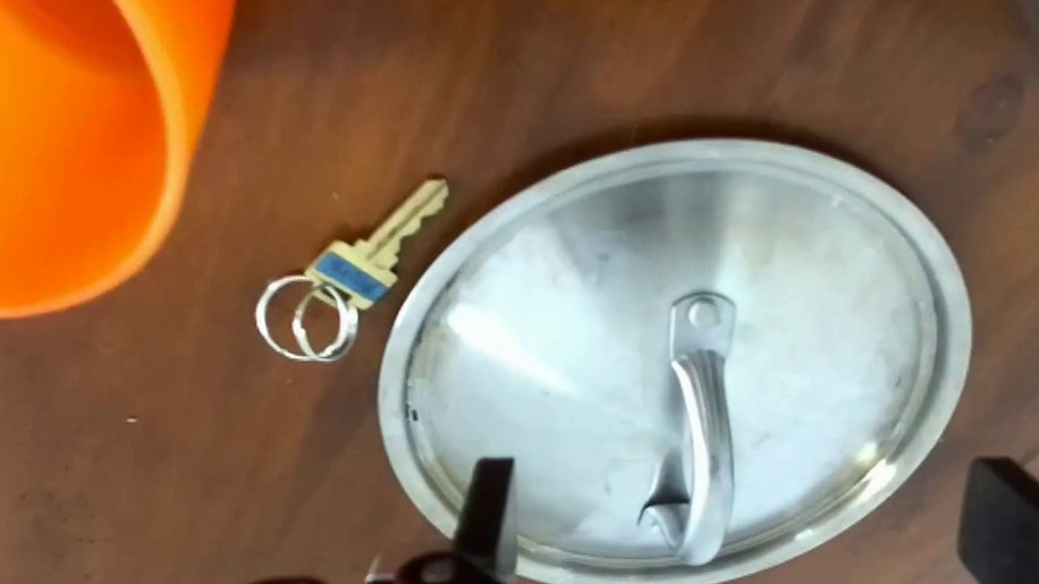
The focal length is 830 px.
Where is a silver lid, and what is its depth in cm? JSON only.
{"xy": [571, 361], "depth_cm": 26.1}
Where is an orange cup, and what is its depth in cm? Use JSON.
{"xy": [25, 146], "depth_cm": 16.4}
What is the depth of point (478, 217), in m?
0.23
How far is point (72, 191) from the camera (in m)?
0.16
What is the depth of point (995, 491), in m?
0.15
